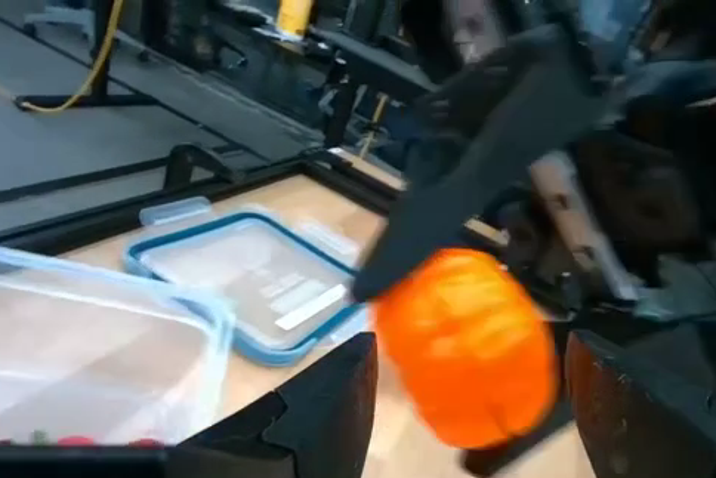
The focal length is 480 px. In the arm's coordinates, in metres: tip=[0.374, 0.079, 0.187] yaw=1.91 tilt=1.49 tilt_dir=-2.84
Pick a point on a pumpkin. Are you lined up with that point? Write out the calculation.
Pumpkin: pixel (466, 348)
Going straight down, the gripper lands at: (461, 354)
Gap right in the image ~ -0.002 m
Gap up in the image ~ -0.007 m
Image right, in the arm's axes = (cos(yaw), sin(yaw)) = (cos(1.91), sin(1.91)) = (-0.333, 0.943)
Image up, in the arm's axes = (-sin(yaw), cos(yaw)) = (-0.943, -0.333)
Move = gap right * image right + gap up * image up = -0.002 * (-0.333, 0.943) + (-0.007) * (-0.943, -0.333) = (0.007, 0.000) m
New position = tip + move = (0.374, 0.079) + (0.007, 0.000) = (0.381, 0.079) m
Length of the move = sqrt(0.007**2 + 0.000**2) = 0.007 m
Lined up (within 0.02 m)? 0.007 < 0.02, so yes
